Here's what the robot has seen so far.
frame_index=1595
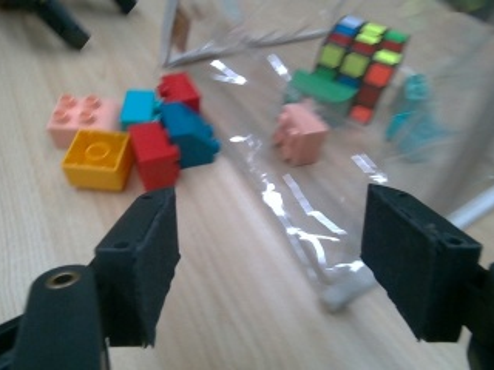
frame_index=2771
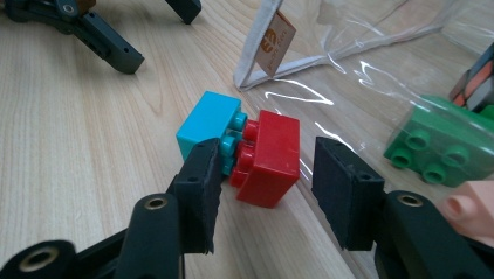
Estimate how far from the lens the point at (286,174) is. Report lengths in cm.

9.6

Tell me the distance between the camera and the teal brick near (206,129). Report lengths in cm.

9.5

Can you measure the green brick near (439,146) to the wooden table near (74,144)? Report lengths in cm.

19.1

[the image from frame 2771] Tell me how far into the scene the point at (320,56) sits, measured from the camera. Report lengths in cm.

19.5

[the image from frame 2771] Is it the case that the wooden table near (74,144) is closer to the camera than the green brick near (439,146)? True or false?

False

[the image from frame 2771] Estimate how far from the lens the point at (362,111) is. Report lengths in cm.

16.3

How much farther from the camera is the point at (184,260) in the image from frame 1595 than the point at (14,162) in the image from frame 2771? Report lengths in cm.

4.9

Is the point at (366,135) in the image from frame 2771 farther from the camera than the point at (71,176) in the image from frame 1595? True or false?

False

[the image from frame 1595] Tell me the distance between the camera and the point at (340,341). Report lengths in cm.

16.8

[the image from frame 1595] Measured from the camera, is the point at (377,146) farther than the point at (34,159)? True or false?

True

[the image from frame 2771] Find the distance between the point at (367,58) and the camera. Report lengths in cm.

19.8

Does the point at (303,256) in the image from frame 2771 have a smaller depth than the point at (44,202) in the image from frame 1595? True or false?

True

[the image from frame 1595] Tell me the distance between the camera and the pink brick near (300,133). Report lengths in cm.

21.7

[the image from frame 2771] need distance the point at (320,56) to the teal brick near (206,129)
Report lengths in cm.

13.7

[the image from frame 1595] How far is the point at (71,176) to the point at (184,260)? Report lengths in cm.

8.2

